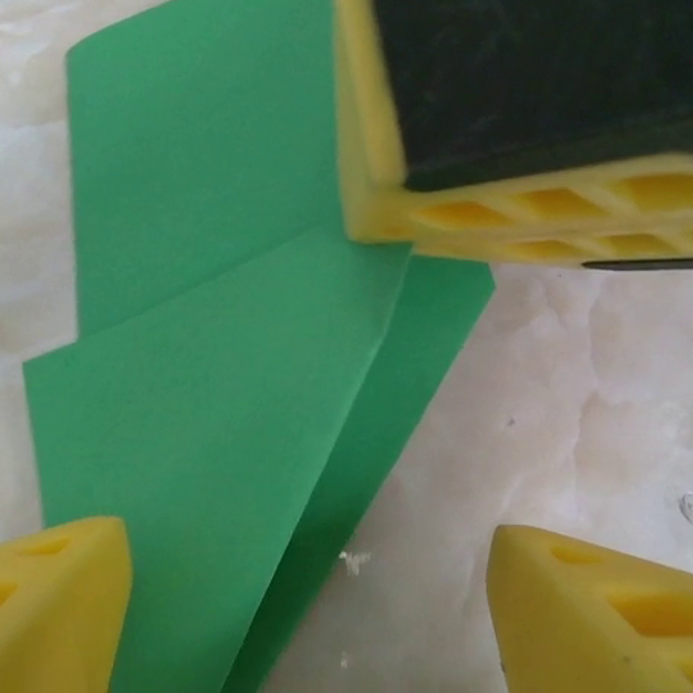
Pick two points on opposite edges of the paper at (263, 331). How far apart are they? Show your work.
Real span: about 8.6 cm
Opposite edges: (79, 306), (452, 358)
Span in the image = sqrt((452 - 79)^2 + (358 - 306)^2) = 377 px
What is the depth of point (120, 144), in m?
0.15
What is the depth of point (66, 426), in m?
0.12
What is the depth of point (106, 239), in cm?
14.5
